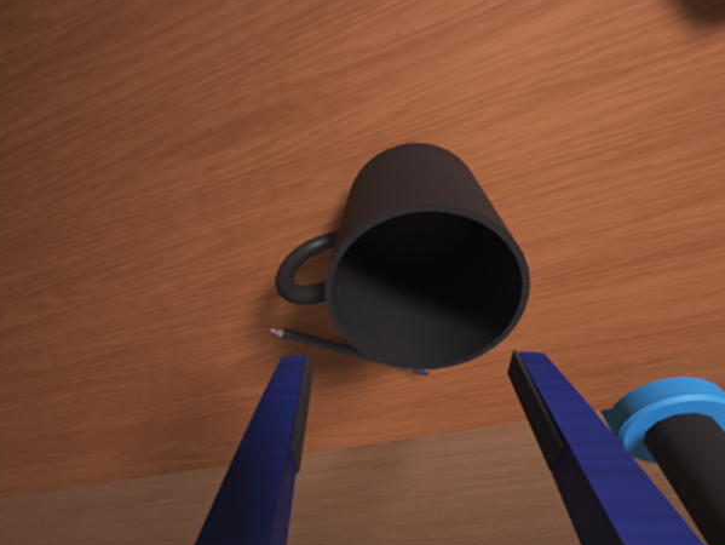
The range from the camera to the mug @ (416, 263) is 25.6cm.
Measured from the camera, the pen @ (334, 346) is 30.0cm away.
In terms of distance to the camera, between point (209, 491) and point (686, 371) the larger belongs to point (209, 491).
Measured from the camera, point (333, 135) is 21.8cm away.
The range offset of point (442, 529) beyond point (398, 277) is 144.4cm.
